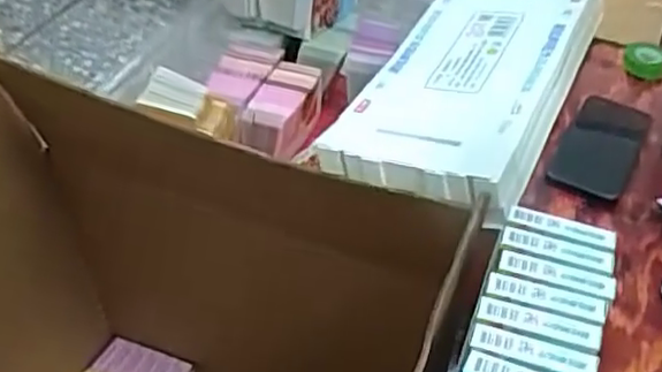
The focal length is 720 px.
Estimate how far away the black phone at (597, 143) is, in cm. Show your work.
Opposite edges: (617, 102), (579, 194)
True size parallel to the image plane ~ 10.7 cm
Apparent size = sqrt((617 - 579)**2 + (194 - 102)**2) = 100 px
Depth = focal length * true size / apparent size = 720 * 10.7 / 100 = 77.0 cm
